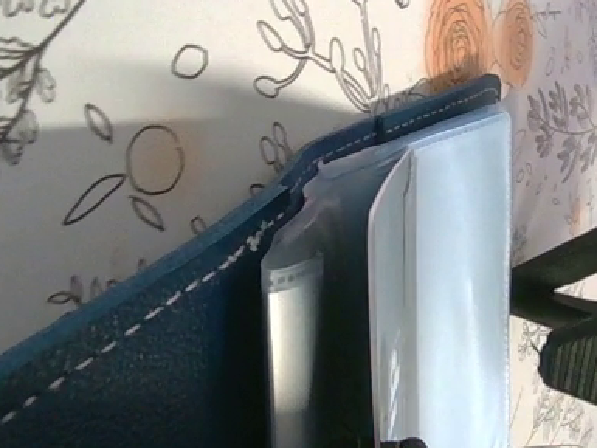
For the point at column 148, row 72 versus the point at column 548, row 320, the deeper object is the point at column 548, row 320.
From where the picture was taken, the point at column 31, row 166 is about 73mm away.
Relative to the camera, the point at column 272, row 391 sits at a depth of 91mm.
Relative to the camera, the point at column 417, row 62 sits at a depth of 140mm.
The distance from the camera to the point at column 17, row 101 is 71mm.
